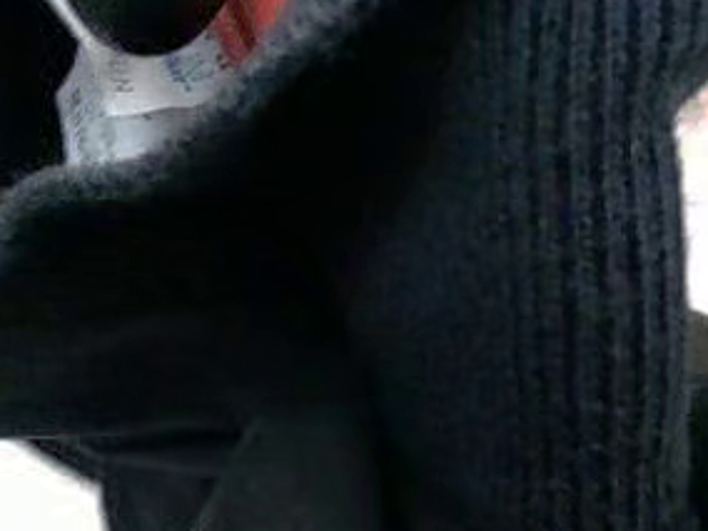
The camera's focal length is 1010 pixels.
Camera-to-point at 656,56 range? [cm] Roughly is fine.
6 centimetres
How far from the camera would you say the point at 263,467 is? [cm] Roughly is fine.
7 centimetres
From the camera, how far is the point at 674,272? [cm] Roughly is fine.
6 centimetres
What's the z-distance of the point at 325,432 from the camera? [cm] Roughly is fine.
7 centimetres
